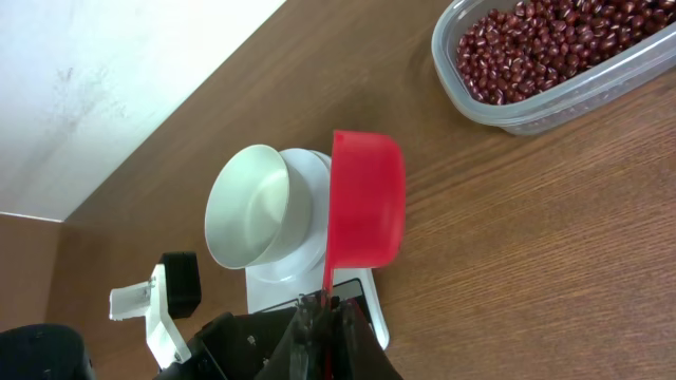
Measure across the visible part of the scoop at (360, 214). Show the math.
Physical size ≈ 2.3 cm
Opposite edges: (329, 212), (404, 217)
Size in the image = √((404 - 329)² + (217 - 212)²) = 75 px
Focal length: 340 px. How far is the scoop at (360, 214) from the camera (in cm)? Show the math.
Depth = focal length × physical size / size in the image = 340 × 2.3 / 75 = 10.4 cm
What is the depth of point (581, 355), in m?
0.21
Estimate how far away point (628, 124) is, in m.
0.23
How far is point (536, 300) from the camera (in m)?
0.24
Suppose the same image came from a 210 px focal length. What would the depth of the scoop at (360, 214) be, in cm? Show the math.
Depth = focal length × physical size / size in the image = 210 × 2.3 / 75 = 6.4 cm
